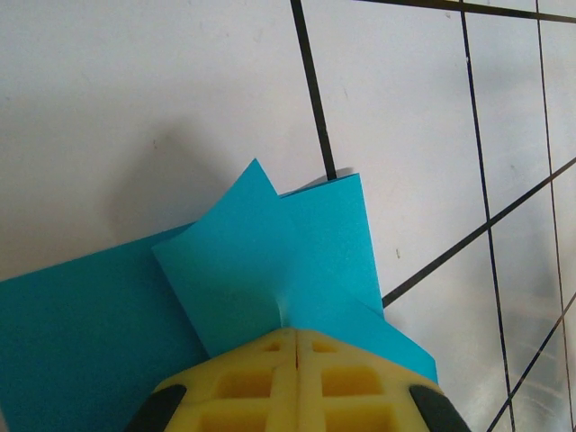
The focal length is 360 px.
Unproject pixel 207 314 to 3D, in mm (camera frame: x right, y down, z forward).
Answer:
(-17, 21, 78)

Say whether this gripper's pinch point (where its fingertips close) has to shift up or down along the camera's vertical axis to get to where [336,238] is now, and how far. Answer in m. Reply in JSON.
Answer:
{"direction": "up", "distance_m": 0.028}

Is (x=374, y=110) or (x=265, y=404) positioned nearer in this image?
(x=265, y=404)

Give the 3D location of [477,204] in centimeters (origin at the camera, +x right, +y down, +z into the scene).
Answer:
(9.0, -0.6, 16.6)

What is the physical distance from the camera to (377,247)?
12.0 centimetres

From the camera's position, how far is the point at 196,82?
0.260 ft

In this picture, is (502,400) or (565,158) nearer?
(502,400)

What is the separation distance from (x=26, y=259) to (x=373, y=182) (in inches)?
3.76

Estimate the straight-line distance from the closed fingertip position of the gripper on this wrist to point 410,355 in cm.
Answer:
5.3

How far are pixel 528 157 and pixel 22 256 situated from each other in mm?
242

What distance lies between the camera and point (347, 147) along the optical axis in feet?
0.361

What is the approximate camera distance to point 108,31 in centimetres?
6.8

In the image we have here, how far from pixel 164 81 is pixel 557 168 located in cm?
27.0

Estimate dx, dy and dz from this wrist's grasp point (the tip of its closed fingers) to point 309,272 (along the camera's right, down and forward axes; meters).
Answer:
(0.005, -0.020, 0.001)

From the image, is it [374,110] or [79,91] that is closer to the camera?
[79,91]

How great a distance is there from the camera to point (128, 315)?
0.071 metres

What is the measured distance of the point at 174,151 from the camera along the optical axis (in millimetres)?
76

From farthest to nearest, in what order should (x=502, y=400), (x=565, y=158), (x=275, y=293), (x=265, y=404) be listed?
(x=565, y=158) > (x=502, y=400) > (x=275, y=293) > (x=265, y=404)

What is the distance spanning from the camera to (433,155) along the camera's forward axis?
0.464 feet

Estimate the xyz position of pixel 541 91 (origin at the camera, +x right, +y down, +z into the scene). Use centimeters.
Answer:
(15.9, -7.9, 21.9)

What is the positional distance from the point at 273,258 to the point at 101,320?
39mm

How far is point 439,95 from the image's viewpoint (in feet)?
0.472

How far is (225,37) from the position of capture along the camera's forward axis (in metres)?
0.084

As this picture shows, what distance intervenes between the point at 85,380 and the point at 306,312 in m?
0.052

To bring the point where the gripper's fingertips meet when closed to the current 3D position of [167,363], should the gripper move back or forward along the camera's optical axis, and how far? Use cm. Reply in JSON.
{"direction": "back", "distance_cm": 1.8}

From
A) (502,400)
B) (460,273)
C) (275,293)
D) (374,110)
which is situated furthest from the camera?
(502,400)

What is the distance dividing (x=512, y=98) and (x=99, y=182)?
209 millimetres
